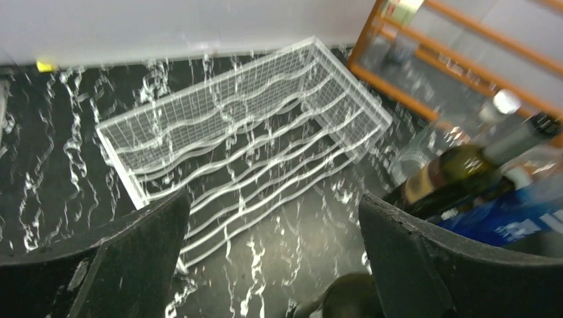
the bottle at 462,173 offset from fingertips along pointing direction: 13.7 centimetres
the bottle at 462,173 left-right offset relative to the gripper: right: 23.8 centimetres
